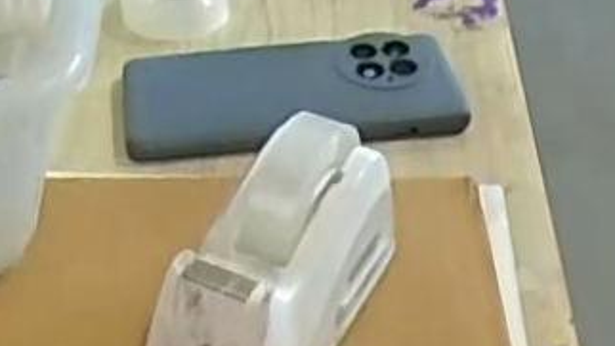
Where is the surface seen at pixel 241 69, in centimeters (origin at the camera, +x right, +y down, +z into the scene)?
(-3.3, -5.1, 54.3)

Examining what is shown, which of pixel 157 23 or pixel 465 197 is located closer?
pixel 465 197

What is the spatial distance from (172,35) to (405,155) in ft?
0.54

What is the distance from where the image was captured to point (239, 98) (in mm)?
529

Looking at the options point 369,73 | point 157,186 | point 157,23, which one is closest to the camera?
point 157,186

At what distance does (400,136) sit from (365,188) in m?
0.11

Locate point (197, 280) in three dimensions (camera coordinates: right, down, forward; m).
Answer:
(-0.037, 0.036, 0.368)

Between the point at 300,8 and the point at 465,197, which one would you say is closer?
the point at 465,197

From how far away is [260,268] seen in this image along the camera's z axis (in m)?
0.39

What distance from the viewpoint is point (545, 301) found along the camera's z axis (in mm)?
447

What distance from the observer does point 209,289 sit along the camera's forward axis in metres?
0.37

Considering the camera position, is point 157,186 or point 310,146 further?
point 157,186

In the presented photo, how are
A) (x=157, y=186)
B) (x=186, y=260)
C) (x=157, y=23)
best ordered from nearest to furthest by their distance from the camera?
(x=186, y=260) → (x=157, y=186) → (x=157, y=23)

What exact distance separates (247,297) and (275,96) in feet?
0.61

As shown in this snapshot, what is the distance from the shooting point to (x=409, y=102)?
0.53 metres

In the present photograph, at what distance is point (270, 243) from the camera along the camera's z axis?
1.298ft

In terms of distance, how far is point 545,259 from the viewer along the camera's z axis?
18.27 inches

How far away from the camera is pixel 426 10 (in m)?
0.62

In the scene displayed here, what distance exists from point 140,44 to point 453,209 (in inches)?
8.06

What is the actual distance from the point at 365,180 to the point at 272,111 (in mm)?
123

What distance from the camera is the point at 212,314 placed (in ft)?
1.21

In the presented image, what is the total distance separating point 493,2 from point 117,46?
21.6 centimetres

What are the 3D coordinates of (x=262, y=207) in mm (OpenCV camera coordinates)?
(-16, 12, 396)
